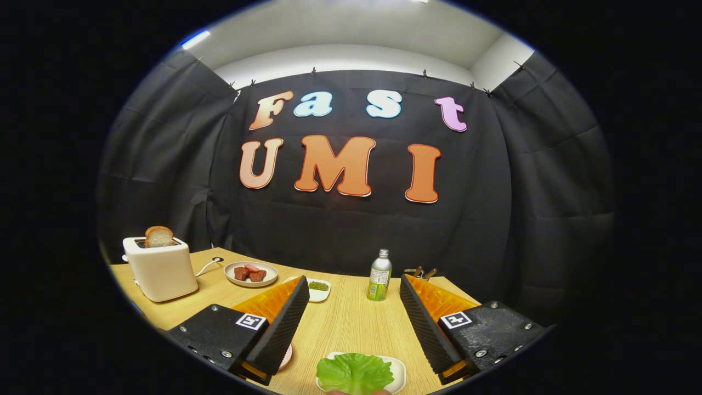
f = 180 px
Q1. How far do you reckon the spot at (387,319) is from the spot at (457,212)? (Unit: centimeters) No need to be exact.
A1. Roughly 61 cm.

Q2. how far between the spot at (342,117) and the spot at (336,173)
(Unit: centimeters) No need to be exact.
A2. roughly 34 cm

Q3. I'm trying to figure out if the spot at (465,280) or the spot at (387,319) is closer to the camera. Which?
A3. The spot at (387,319), it seems.

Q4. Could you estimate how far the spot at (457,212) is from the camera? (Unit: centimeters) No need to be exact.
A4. About 73 cm from the camera.

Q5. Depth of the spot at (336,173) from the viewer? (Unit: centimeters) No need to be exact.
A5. It's roughly 82 cm from the lens.

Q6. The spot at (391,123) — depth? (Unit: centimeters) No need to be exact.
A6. Roughly 78 cm.

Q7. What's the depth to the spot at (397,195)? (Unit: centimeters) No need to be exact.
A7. Maybe 78 cm.

